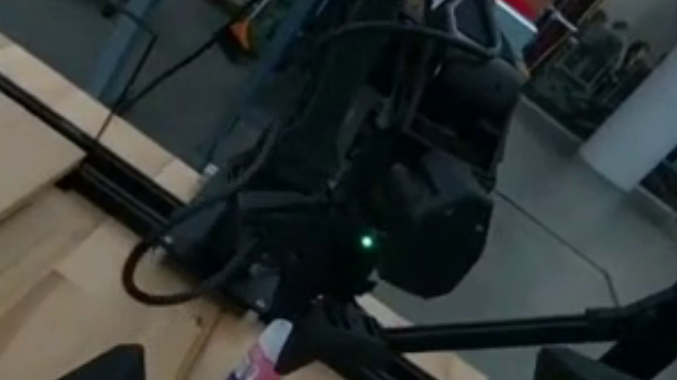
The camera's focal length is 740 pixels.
Q: What's the depth of point [131, 219] in this frame? Use m. Number only.
A: 0.71
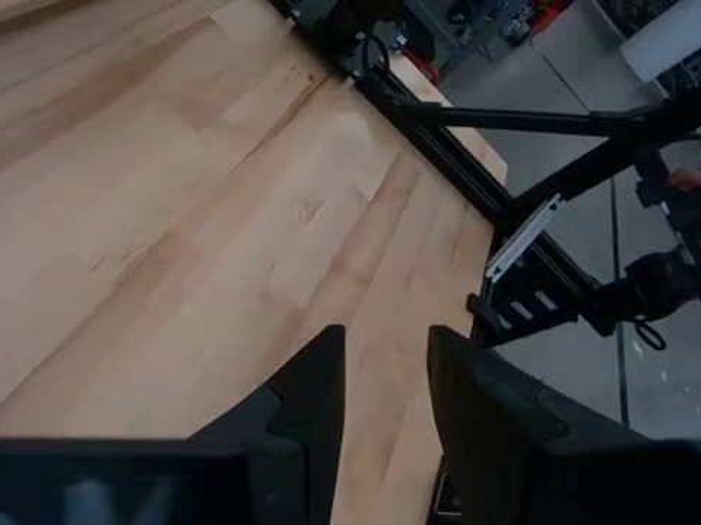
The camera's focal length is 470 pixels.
Q: What's the depth of point [29, 254] in this frame? Use m. Number only.
A: 0.32
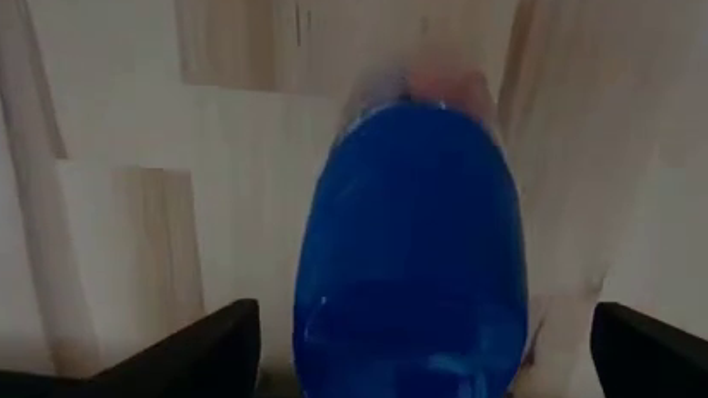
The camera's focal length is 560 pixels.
Q: What's the depth of point [427, 364] in this frame? Use m. Number only.
A: 0.08
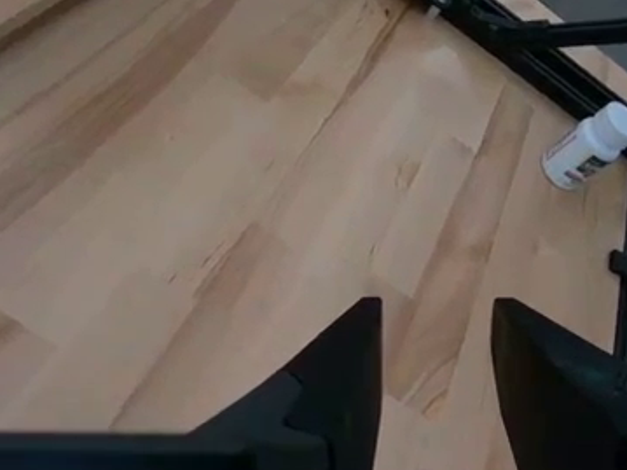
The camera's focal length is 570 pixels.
Q: What's the depth of point [521, 168] in this frame? Use m. Number only.
A: 0.56
